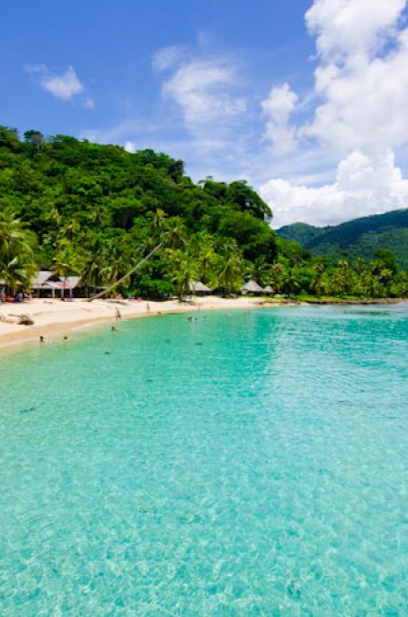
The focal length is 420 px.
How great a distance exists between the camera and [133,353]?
86.5 ft

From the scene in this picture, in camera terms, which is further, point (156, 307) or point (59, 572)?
point (156, 307)

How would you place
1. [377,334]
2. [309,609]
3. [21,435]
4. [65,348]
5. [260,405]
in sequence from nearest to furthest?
[309,609], [21,435], [260,405], [65,348], [377,334]

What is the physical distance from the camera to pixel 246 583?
666 centimetres

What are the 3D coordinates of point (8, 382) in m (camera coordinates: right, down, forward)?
(-8.61, 3.24, 18.32)

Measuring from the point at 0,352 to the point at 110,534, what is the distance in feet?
67.0

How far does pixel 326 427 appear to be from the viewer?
13.5 metres

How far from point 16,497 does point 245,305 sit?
6768cm

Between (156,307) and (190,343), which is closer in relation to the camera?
(190,343)

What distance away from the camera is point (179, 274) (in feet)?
223

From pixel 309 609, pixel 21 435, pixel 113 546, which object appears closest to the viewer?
pixel 309 609

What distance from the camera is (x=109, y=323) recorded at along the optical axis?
146 ft

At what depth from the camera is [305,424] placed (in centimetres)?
1375

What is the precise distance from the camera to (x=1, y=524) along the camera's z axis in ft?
26.2

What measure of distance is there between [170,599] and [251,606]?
117cm

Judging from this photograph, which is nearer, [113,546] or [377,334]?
[113,546]

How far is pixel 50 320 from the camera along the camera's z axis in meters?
42.5

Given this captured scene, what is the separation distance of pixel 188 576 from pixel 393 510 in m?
4.56

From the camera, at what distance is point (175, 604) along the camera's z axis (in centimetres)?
621

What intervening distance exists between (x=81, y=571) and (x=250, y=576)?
267 centimetres

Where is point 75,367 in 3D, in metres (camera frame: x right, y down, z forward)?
(-6.77, 3.08, 22.02)

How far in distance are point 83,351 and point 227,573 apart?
70.1 feet

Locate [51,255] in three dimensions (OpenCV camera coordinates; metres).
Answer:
(-27.06, -9.36, 72.64)
